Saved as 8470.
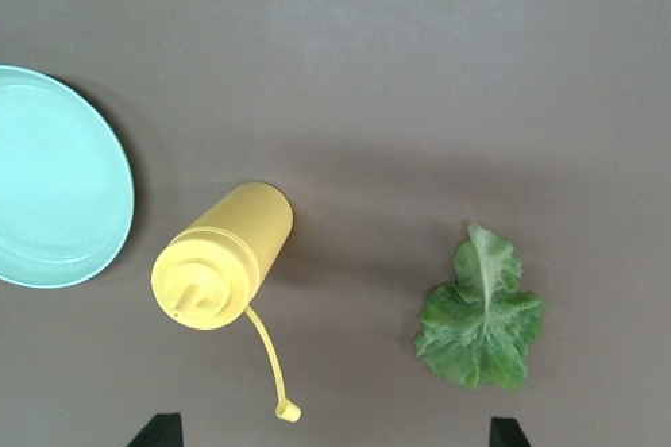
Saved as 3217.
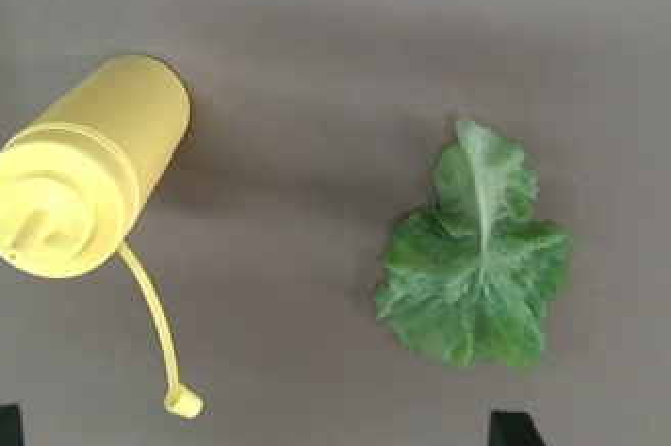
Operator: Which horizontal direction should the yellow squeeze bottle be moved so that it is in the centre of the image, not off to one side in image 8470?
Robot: right
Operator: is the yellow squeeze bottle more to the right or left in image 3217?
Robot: left
